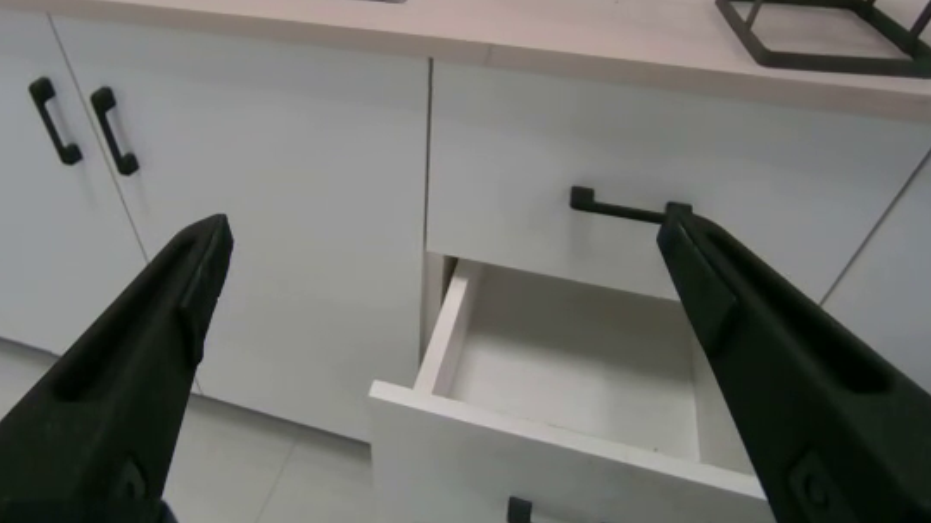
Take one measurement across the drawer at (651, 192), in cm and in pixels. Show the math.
Real span ≈ 36.8 cm
Edges: (431, 164), (876, 221)
Span in the image = √((876 − 431)² + (221 − 164)²) = 449 px
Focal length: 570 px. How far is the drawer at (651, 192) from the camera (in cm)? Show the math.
Distance from the camera = focal length × real span ÷ span in the image = 570 × 36.8 ÷ 449 = 46.7 cm
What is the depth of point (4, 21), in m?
0.57
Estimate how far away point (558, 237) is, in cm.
54.5
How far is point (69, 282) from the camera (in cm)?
83.1
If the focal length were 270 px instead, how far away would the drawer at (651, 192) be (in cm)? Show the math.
Distance from the camera = focal length × real span ÷ span in the image = 270 × 36.8 ÷ 449 = 22.1 cm
